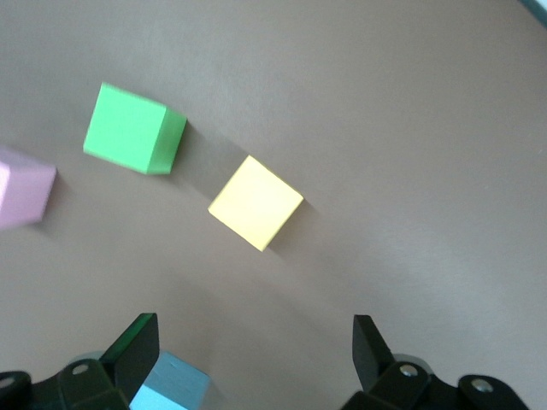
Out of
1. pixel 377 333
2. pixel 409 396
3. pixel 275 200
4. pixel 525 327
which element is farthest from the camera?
pixel 525 327

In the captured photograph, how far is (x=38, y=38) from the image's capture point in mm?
339

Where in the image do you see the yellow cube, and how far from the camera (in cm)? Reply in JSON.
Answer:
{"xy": [255, 202], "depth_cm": 29.4}

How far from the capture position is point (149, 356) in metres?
0.141

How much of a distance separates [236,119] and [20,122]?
0.232 meters

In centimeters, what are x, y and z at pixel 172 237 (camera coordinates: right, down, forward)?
(-11.3, 3.1, 36.1)

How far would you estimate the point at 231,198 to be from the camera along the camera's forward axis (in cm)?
29.3

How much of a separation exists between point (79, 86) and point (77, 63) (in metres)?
0.023

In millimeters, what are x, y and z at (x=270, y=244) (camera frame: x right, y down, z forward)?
(-6, 39, 360)

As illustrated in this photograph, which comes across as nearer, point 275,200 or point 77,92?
point 275,200

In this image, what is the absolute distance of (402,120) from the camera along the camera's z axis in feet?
1.118

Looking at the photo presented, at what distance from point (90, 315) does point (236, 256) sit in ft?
0.598

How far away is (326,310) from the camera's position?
36.7cm

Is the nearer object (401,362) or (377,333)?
(401,362)

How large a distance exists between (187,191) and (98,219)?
10.4cm

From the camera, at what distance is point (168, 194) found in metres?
0.356

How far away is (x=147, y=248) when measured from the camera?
0.363 metres

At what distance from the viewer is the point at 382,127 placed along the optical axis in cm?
34.2
